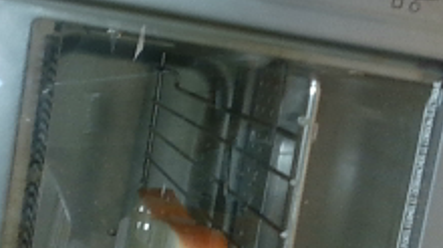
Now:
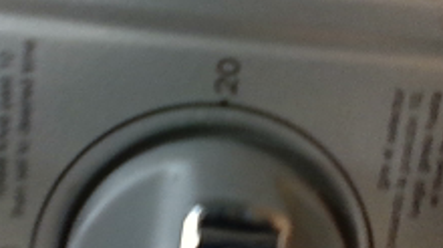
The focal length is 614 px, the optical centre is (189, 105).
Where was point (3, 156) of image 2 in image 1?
out of view
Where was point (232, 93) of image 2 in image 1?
out of view
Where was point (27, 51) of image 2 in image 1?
out of view
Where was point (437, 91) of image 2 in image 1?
out of view
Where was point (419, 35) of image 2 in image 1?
out of view
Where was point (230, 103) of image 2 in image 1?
out of view
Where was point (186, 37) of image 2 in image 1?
out of view
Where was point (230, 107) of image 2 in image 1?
out of view
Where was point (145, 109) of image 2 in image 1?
out of view
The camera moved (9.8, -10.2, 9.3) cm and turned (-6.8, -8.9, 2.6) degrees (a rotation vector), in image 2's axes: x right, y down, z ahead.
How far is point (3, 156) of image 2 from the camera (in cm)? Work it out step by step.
Same point in image 1: out of view, so can't triangulate
Estimated depth: about 7.4 cm
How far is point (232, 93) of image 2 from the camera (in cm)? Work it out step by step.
Same point in image 1: out of view, so can't triangulate
Estimated depth: about 7.3 cm
